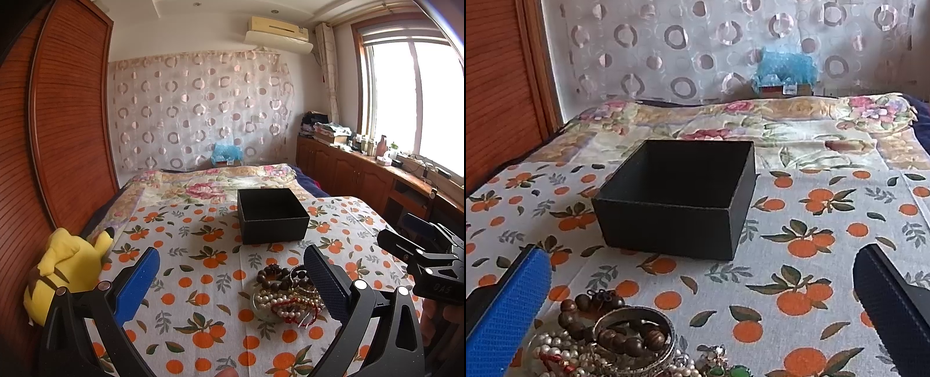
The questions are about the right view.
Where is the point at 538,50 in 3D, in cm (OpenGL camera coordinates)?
(-66.8, 55.7, -136.4)

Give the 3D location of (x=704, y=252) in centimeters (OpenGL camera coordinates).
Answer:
(0.5, -5.5, -31.9)

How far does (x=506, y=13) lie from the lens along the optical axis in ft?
3.702

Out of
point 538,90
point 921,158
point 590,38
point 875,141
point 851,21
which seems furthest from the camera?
point 590,38

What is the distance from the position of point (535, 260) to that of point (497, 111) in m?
1.275

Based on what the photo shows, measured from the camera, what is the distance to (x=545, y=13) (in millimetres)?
2098

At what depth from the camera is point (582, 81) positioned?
230.3 cm

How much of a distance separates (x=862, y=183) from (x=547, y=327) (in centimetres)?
34.9

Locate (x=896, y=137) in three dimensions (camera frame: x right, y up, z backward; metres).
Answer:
(0.670, 0.157, -1.110)

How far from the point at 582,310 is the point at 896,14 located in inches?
86.61

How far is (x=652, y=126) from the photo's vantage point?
1.457 metres

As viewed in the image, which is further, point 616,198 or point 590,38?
point 590,38

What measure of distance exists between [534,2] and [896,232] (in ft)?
7.728

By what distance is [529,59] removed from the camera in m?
1.307

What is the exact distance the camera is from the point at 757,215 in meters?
0.372

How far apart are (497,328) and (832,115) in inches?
55.25

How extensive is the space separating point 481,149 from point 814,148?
3.572 ft

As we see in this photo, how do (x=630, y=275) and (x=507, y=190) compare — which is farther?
(x=507, y=190)

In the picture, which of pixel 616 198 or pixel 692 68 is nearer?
pixel 616 198

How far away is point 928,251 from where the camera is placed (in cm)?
28.1

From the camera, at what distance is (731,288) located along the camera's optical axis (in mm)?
292

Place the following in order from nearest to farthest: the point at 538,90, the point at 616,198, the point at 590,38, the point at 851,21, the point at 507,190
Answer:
the point at 616,198
the point at 507,190
the point at 538,90
the point at 851,21
the point at 590,38

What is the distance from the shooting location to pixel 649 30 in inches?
81.67
